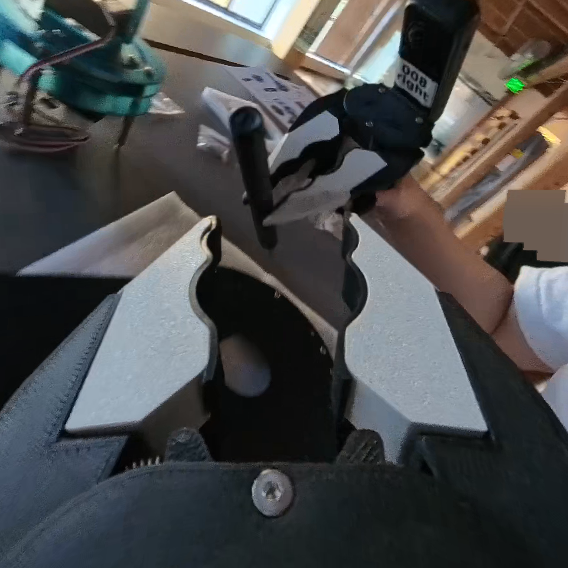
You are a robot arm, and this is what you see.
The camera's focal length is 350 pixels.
For this photo, is pixel (279, 379) or pixel (354, 560) closer to the camera? Pixel (354, 560).
Is pixel (478, 334) more remote from the camera than pixel (237, 308)? Nope.
Depth reading at pixel (393, 97) in centimeters? Roughly is fine. Spell it out. Twenty-seven centimetres.
In this image, which is closer: pixel (358, 241) or pixel (227, 240)? Pixel (358, 241).
Distance from pixel (227, 240) to pixel (237, 308) in centimeters? Roughly is fine. Spell it out. Eight centimetres.
